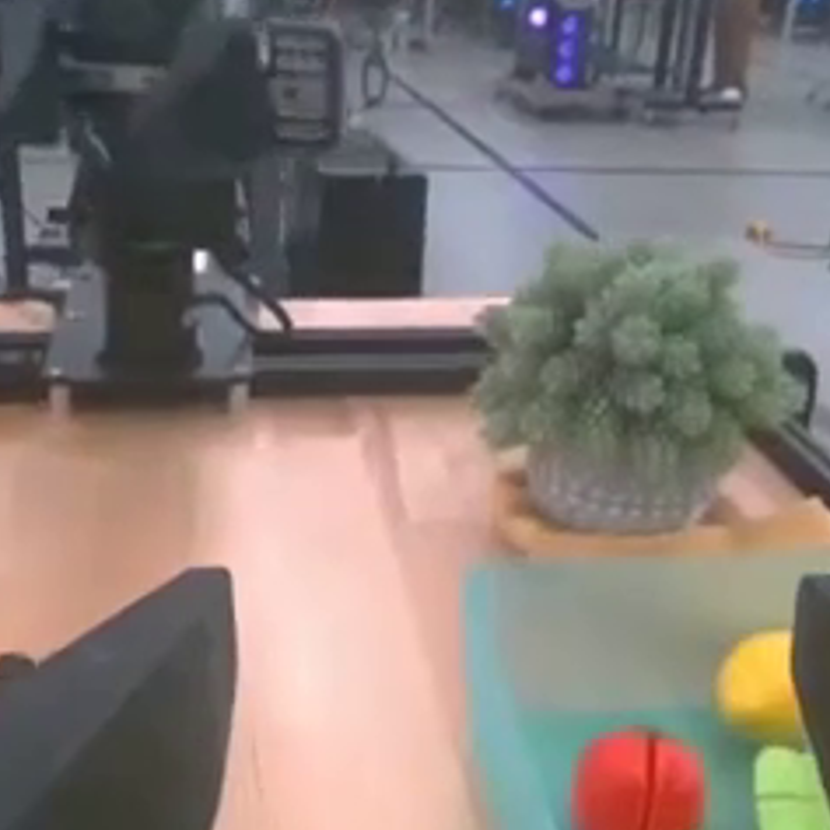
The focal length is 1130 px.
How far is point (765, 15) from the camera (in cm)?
528.4
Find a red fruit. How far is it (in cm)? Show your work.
Location: (639, 775)
Opposite edges: (576, 798), (701, 812)
Span in pixels = sqrt((701 - 576)^2 + (812 - 798)^2) = 126 px
Actual span: about 4.1 cm
Depth = focal length * actual span / span in pixels = 1130 * 4.1 / 126 = 36.8 cm
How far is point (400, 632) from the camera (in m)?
0.503
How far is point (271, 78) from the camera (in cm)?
48.3
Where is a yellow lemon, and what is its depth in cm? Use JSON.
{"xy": [758, 698], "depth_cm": 41.8}
